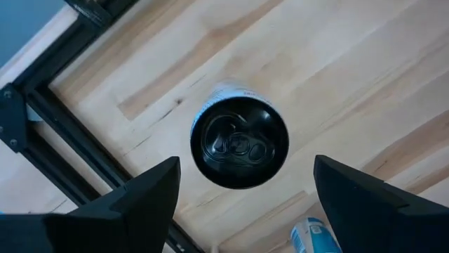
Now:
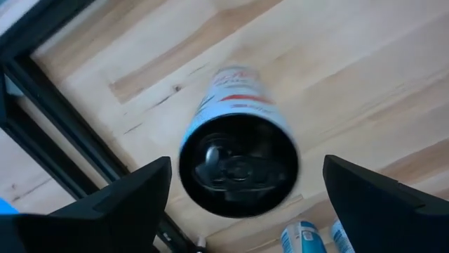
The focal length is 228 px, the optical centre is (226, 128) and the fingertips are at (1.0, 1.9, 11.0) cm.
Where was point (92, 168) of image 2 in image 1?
[105, 183]
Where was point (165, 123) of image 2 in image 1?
[170, 134]
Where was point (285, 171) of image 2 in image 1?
[277, 148]
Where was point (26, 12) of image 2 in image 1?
[46, 49]
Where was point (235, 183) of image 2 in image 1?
[237, 156]
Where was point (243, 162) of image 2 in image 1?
[243, 138]
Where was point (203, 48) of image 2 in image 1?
[198, 64]
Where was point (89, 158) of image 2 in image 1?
[102, 174]
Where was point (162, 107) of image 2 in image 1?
[166, 120]
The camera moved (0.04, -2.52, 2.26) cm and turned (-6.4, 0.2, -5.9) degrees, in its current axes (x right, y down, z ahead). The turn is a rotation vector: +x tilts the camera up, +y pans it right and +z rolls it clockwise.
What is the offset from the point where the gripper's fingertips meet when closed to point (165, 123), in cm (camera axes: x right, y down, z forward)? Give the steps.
Match in image 1: (170, 134)
Lens distortion: small
With the camera's turn undone = (170, 134) rotated by (6.4, -0.2, 5.9) degrees = (170, 103)
Parallax in y = 103 - 123 = -20 px
Pixels from centre = 103 - 128 = -25 px
Depth = (focal length * move down - pixels from centre * move ahead) / parallax = (228 * (-2.52) - (-25) * 2.26) / (-20) = (-574.56 - (-56.5)) / (-20) = -518.06 / (-20) = 25.9 cm
Right of the camera = (x - centre x) * depth / focal length = (165 - 226) * 25.9 / 228 = -6.9 cm
Down from the camera = (y - centre y) * depth / focal length = (123 - 128) * 25.9 / 228 = -0.6 cm
From the fingertips = (right, down, depth) - fingertips = (-6.9, -0.6, 25.9) - (1.0, 1.9, 11.0) = (-7.9, -2.5, 14.9) cm
Between the fingers? no
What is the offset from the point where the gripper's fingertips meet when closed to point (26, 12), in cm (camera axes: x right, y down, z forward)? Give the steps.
Match in image 1: (46, 49)
Lens distortion: small
With the camera's turn undone = (46, 49) rotated by (6.4, -0.2, 5.9) degrees = (46, -1)
Parallax in x = 46 - 26 = 20 px
Pixels from centre = 46 - 226 = -180 px
Depth = (focal length * move right - pixels from centre * move ahead) / parallax = (228 * 0.04 - (-180) * 2.26) / 20 = (9.12 - (-406.8)) / 20 = 415.92 / 20 = 20.8 cm
Right of the camera ≈ -18.5 cm
Down from the camera ≈ -10.7 cm
From the fingertips = (right, down, depth) - fingertips = (-18.5, -10.7, 20.8) - (1.0, 1.9, 11.0) = (-19.5, -12.6, 9.8) cm
Between the fingers? no
